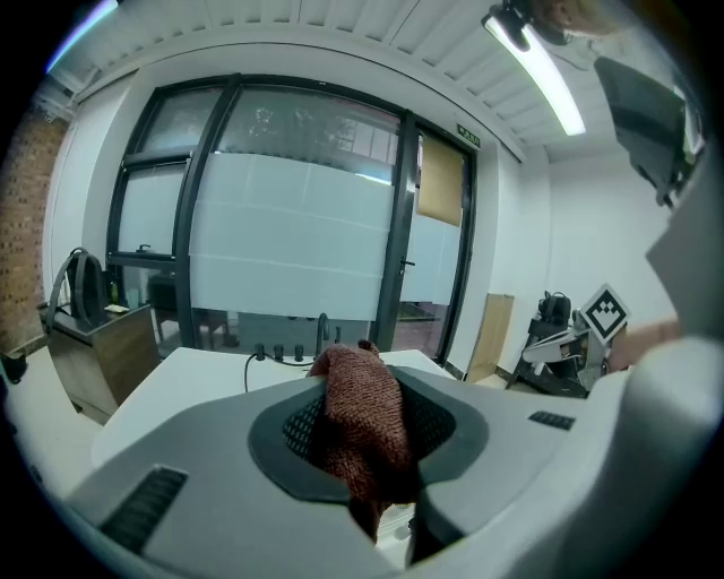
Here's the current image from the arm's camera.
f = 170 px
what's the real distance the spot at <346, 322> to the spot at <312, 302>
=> approx. 13.2 inches
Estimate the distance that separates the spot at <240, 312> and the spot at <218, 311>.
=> approx. 6.9 inches
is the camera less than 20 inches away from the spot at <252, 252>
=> no
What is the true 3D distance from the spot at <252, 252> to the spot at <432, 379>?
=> approx. 52.0 inches
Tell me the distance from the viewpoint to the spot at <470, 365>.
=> approx. 60.5 inches
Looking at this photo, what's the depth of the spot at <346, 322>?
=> approx. 55.7 inches
